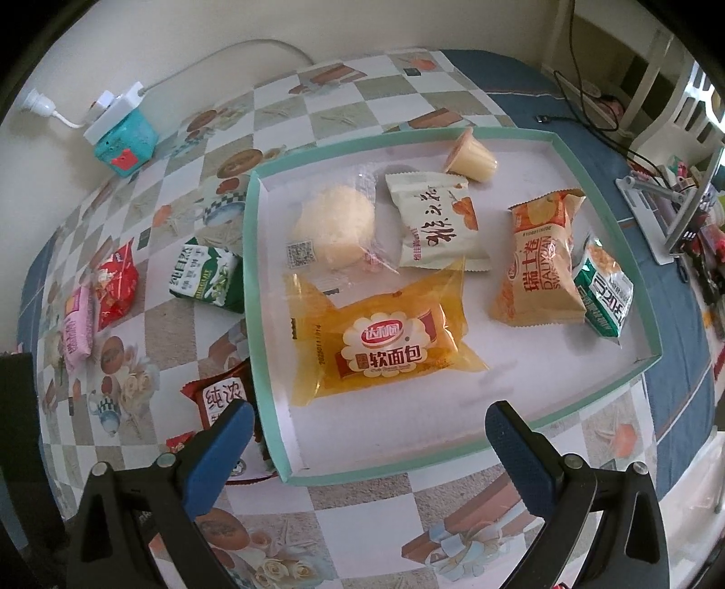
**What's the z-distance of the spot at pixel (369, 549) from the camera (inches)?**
about 5.5 inches

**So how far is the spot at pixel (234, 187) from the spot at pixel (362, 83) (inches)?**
about 8.3 inches

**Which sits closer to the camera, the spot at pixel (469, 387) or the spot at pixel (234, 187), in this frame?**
the spot at pixel (469, 387)

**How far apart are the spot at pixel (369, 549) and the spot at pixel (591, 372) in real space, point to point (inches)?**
about 8.0 inches

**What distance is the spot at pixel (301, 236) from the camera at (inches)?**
about 6.1 inches

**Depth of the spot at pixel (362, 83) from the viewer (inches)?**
about 10.1 inches

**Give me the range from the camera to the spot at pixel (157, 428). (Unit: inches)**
about 6.8 inches

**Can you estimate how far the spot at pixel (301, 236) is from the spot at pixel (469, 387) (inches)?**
about 5.4 inches

